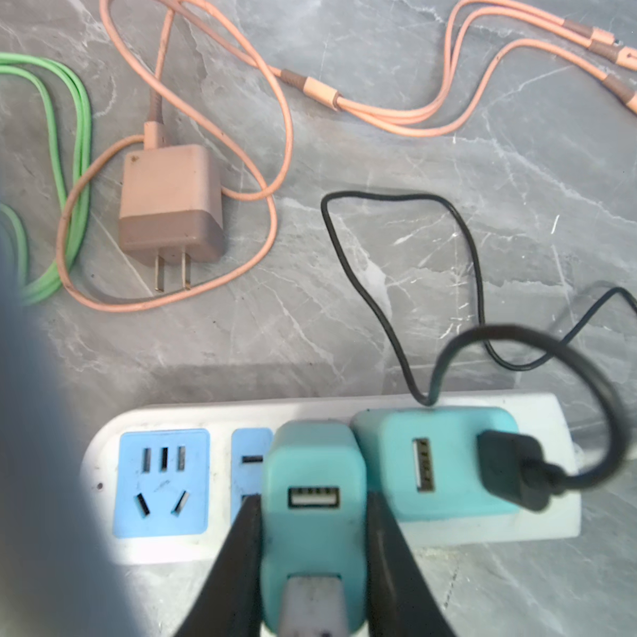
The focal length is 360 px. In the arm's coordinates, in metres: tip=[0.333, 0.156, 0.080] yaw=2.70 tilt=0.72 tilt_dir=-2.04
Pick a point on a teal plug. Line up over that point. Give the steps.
Teal plug: at (315, 530)
Going straight down, the gripper lands at: (319, 514)
Gap right in the picture ~ -0.002 m
Gap up in the picture ~ 0.000 m
Picture right, in the arm's axes = (cos(yaw), sin(yaw)) = (cos(2.70), sin(2.70)) = (-0.904, 0.427)
Picture up, in the arm's axes = (-sin(yaw), cos(yaw)) = (-0.427, -0.904)
Move = gap right * picture right + gap up * picture up = -0.002 * (-0.904, 0.427) + 0.000 * (-0.427, -0.904) = (0.002, -0.001) m
New position = tip + move = (0.333, 0.156) + (0.002, -0.001) = (0.335, 0.155) m
Distance to move = sqrt(0.002**2 + (-0.001)**2) = 0.002 m
Lined up to begin with (within 0.02 m)? 0.002 < 0.02, so yes
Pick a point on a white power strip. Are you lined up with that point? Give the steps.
White power strip: at (161, 413)
Going straight down, the gripper lands at: (319, 514)
Gap right in the picture ~ -0.061 m
Gap up in the picture ~ 0.023 m
Picture right, in the arm's axes = (cos(yaw), sin(yaw)) = (cos(2.70), sin(2.70)) = (-0.904, 0.427)
Picture up, in the arm's axes = (-sin(yaw), cos(yaw)) = (-0.427, -0.904)
Move = gap right * picture right + gap up * picture up = -0.061 * (-0.904, 0.427) + 0.023 * (-0.427, -0.904) = (0.045, -0.047) m
New position = tip + move = (0.333, 0.156) + (0.045, -0.047) = (0.378, 0.109) m
Distance to move = sqrt(0.045**2 + (-0.047)**2) = 0.065 m
Lined up (within 0.02 m)? 0.065 >= 0.02, so no
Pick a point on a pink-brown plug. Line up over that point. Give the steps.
Pink-brown plug: at (168, 203)
Going straight down, the gripper lands at: (319, 514)
Gap right in the picture ~ -0.067 m
Gap up in the picture ~ 0.107 m
Picture right, in the arm's axes = (cos(yaw), sin(yaw)) = (cos(2.70), sin(2.70)) = (-0.904, 0.427)
Picture up, in the arm's axes = (-sin(yaw), cos(yaw)) = (-0.427, -0.904)
Move = gap right * picture right + gap up * picture up = -0.067 * (-0.904, 0.427) + 0.107 * (-0.427, -0.904) = (0.015, -0.125) m
New position = tip + move = (0.333, 0.156) + (0.015, -0.125) = (0.348, 0.031) m
Distance to move = sqrt(0.015**2 + (-0.125)**2) = 0.126 m
Lined up to begin with (within 0.02 m)? 0.126 >= 0.02, so no
